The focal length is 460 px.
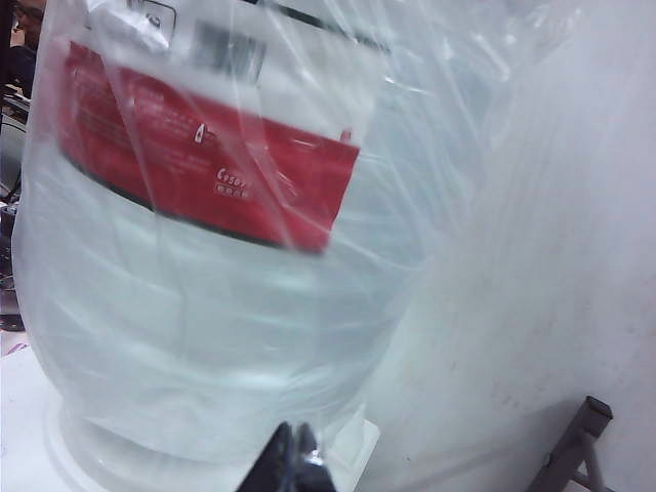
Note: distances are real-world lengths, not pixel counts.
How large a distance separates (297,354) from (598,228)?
11.44 inches

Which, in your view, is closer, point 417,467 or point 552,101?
point 552,101

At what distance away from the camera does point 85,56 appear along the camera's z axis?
212 mm

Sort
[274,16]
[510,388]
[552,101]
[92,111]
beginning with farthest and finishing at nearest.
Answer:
[510,388], [552,101], [92,111], [274,16]

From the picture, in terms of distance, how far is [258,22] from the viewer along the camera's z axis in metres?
0.183

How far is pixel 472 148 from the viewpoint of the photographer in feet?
0.760

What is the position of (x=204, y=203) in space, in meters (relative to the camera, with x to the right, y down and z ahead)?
(-0.058, -0.019, 0.210)

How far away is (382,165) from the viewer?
215mm

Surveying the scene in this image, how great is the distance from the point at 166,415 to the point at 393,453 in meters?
0.327

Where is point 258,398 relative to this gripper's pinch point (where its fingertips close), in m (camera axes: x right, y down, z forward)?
(-0.033, 0.049, 0.165)

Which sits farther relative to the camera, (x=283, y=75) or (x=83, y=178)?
(x=83, y=178)

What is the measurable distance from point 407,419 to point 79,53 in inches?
17.34

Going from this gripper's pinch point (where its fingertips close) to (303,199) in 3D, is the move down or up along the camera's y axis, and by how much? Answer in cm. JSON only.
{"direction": "up", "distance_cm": 5.8}

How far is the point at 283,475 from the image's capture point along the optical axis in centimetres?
8.3

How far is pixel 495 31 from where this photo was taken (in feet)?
0.681

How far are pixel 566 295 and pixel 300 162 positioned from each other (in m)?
0.316

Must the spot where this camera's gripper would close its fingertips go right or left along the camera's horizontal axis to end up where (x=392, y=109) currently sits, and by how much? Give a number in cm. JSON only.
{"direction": "right", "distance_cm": 3.4}

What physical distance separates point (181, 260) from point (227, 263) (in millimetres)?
22

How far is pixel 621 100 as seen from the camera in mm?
372

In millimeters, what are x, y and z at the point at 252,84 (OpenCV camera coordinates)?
(-33, -65, 191)

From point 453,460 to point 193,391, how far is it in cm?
34.1

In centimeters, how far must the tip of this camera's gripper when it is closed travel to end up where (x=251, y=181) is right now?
13.0

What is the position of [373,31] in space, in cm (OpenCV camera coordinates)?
(1.6, -8.6, 18.8)

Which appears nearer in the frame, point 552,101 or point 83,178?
point 83,178

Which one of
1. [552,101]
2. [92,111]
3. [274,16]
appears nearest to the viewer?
[274,16]

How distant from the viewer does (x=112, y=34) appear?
19.9cm

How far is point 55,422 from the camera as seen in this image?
34.7cm
